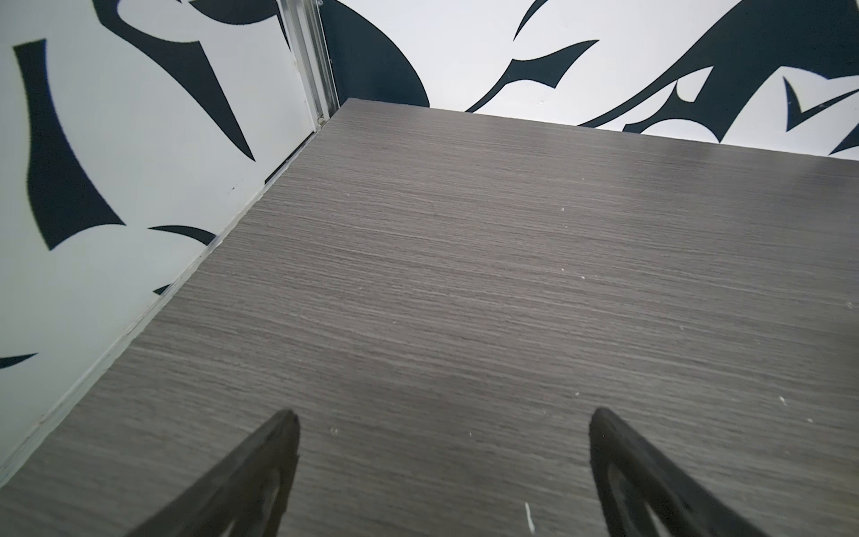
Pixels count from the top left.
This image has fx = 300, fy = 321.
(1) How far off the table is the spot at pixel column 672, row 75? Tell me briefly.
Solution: It's 56 mm up.
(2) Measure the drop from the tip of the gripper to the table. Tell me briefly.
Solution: I'd estimate 71 mm.
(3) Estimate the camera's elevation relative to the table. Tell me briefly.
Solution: It's 174 mm up.
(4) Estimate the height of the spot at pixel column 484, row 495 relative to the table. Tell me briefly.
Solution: It's 0 mm up.
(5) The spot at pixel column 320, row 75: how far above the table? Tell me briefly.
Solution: It's 24 mm up.
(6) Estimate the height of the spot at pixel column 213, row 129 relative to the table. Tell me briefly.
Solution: It's 33 mm up.
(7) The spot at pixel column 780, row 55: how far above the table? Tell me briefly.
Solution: It's 84 mm up.
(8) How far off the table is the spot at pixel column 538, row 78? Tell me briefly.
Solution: It's 39 mm up.
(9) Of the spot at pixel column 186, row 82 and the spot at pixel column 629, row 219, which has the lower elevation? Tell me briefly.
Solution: The spot at pixel column 629, row 219 is lower.
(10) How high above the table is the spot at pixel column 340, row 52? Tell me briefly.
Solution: Its height is 48 mm.
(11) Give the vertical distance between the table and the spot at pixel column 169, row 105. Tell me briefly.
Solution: Its height is 65 mm.
